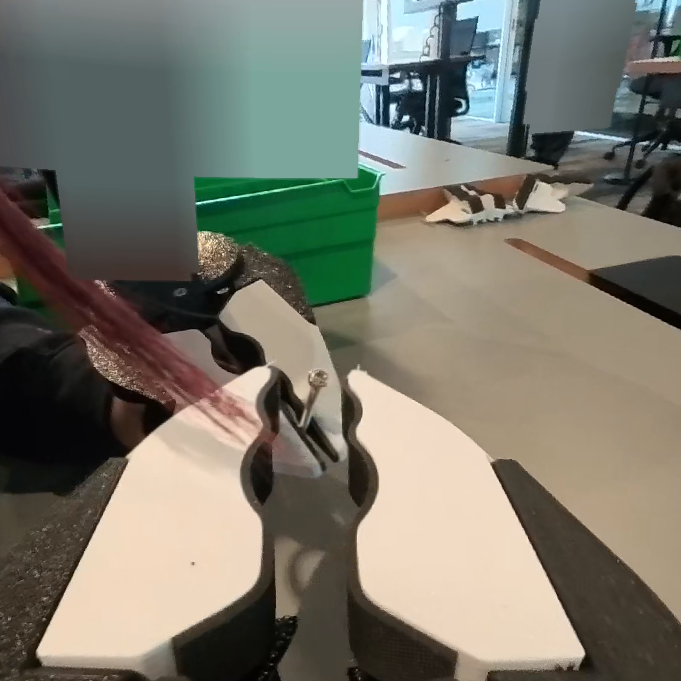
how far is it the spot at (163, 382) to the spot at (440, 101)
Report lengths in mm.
About 4505mm
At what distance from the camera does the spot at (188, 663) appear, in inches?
About 2.3in
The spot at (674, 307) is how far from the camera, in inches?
About 16.9in
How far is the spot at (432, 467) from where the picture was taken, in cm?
About 9.1cm
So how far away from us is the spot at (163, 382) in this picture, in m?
About 0.114m
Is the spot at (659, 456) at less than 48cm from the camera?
Yes
